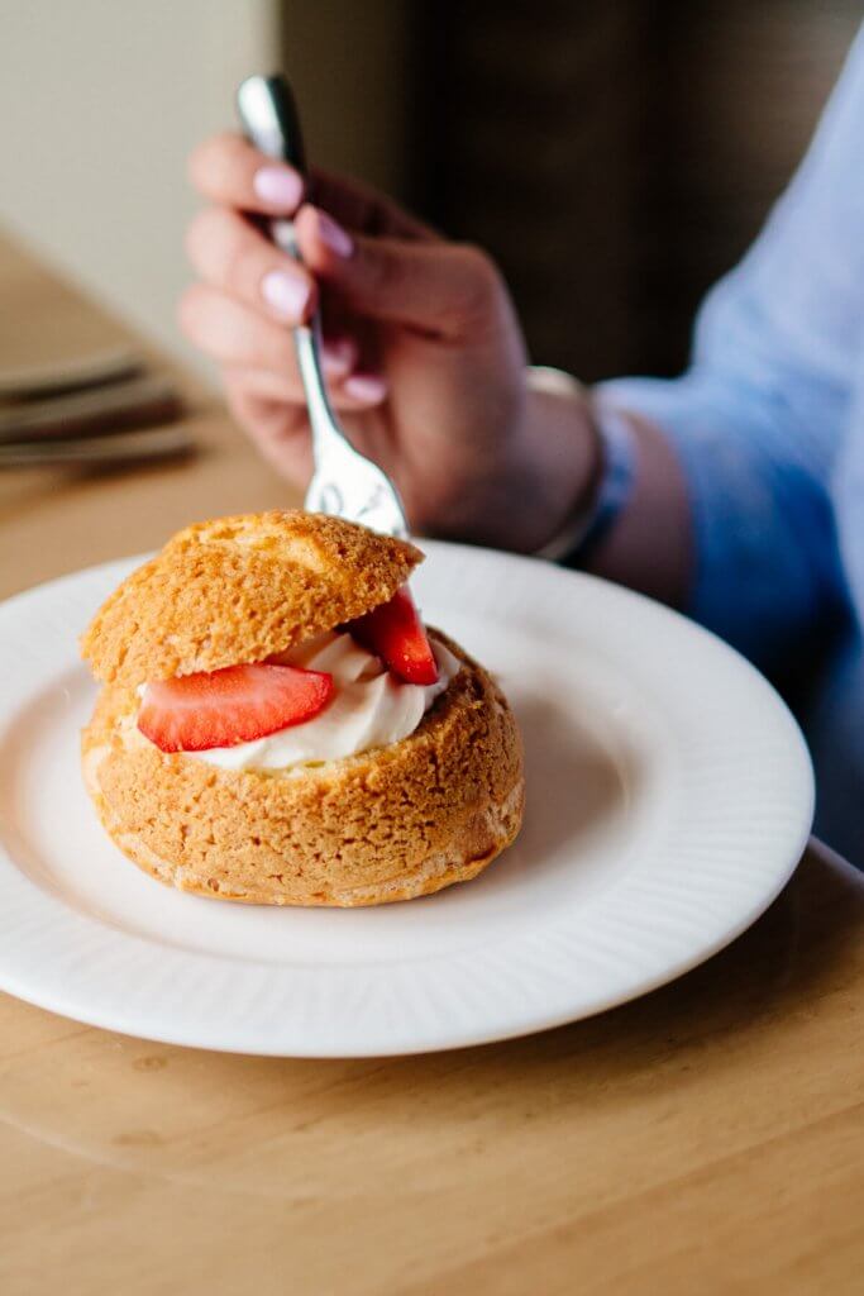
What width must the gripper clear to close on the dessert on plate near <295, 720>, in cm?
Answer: Close to 8 centimeters.
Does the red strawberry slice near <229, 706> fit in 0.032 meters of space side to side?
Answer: yes
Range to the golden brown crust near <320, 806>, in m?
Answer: Approximately 0.43 meters.
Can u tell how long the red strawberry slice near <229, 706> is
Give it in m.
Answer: It's 0.04 meters long.
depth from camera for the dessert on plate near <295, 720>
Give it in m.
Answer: The dessert on plate near <295, 720> sits about 0.43 meters away.
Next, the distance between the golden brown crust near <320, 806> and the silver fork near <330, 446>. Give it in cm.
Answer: About 16 centimeters, straight-line.
